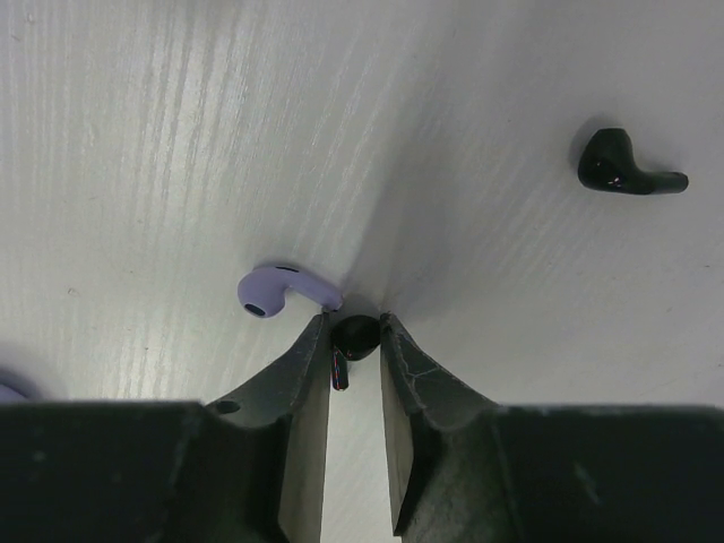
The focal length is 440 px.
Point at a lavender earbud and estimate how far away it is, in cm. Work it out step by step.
Pixel: (260, 291)
Opposite edges: (238, 295), (332, 285)
Span in pixels = sqrt((332 - 238)^2 + (295 - 285)^2) = 95 px
Physical span: about 3.0 cm
Depth = focal length * physical span / span in pixels = 440 * 3.0 / 95 = 13.9 cm
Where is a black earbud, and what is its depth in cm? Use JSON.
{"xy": [606, 166], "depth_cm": 11.4}
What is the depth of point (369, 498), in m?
0.198
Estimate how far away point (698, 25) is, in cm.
10.6
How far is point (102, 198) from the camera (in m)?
0.131
